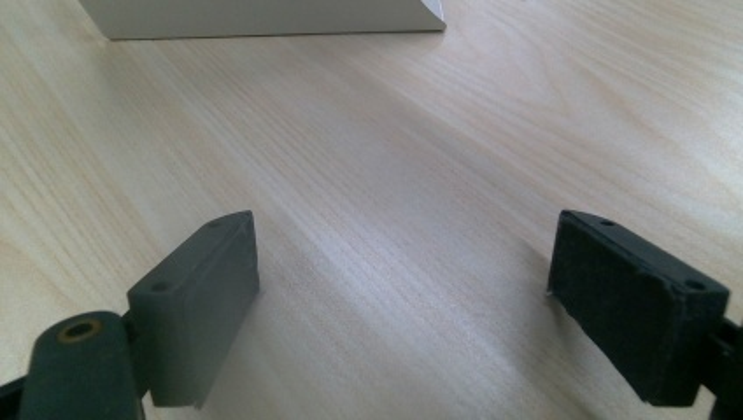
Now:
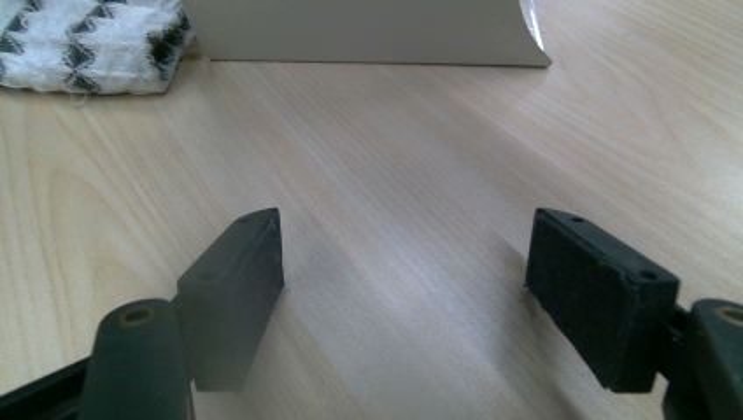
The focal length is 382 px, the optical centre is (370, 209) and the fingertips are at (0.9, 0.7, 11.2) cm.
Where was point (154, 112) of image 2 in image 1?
[47, 92]
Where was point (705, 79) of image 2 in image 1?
[588, 36]
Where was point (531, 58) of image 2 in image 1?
[430, 24]
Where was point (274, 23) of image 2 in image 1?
out of view
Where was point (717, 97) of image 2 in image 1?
[598, 52]
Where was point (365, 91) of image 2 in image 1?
[264, 62]
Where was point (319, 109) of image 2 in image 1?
[218, 82]
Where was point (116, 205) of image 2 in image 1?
[3, 186]
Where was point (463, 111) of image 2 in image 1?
[359, 76]
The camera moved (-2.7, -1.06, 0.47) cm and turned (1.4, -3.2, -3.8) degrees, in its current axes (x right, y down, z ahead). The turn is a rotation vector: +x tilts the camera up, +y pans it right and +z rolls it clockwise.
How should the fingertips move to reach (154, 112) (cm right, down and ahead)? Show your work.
Match in image 1: (47, 92)
Lens distortion: small
Corrected for the turn = (47, 92) rotated by (-1.4, 3.2, 3.8) degrees = (92, 88)
Disparity in x = 92 − 154 = -62 px
Pixels from centre = 92 − 370 = -278 px
Depth = (focal length × move right − pixels from centre × move ahead) / disparity = (382 × (-2.7) − (-278) × 0.47) / (-62) = (-1031.4 − (-130.66)) / (-62) = -900.74 / (-62) = 14.5 cm
Right of the camera = (x − centre x) × depth / focal length = (154 − 370) × 14.5 / 382 = -8.2 cm
Down from the camera = (y − centre y) × depth / focal length = (112 − 209) × 14.5 / 382 = -3.7 cm
From the fingertips = (right, down, depth) − fingertips = (-8.2, -3.7, 14.5) − (0.9, 0.7, 11.2) = (-9.1, -4.4, 3.3) cm
Between the fingers? no
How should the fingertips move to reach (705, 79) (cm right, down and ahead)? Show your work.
Match in image 1: (588, 36)
Lens distortion: small
Corrected for the turn = (588, 36) rotated by (-1.4, 3.2, 3.8) degrees = (626, 57)
Disparity in x = 626 − 705 = -79 px
Pixels from centre = 626 − 370 = 256 px
Depth = (focal length × move right − pixels from centre × move ahead) / disparity = (382 × (-2.7) − 256 × 0.47) / (-79) = (-1031.4 − 120.32) / (-79) = -1151.72 / (-79) = 14.6 cm
Right of the camera = (x − centre x) × depth / focal length = (705 − 370) × 14.6 / 382 = 12.8 cm
Down from the camera = (y − centre y) × depth / focal length = (79 − 209) × 14.6 / 382 = -5.0 cm
From the fingertips = (right, down, depth) − fingertips = (12.8, -5.0, 14.6) − (0.9, 0.7, 11.2) = (11.9, -5.7, 3.4) cm
Between the fingers? no
